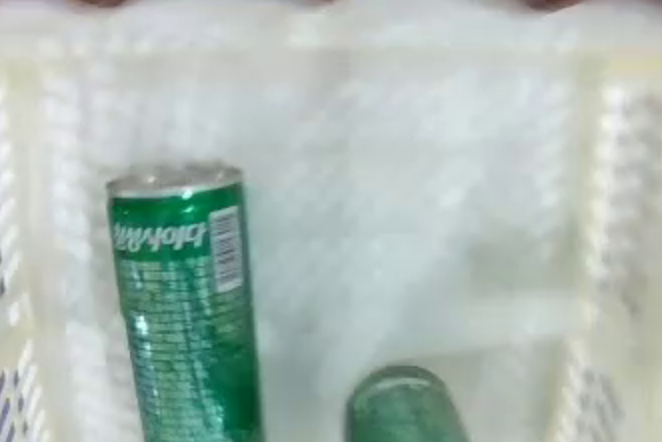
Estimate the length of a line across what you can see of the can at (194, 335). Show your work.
Physical size ≈ 4.8 cm
Opposite edges: (129, 341), (255, 330)
Apparent size = √((255 - 129)² + (341 - 330)²) = 126 px
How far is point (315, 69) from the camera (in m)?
0.272
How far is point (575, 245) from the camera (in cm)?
29.9
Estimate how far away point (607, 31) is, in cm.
8.8
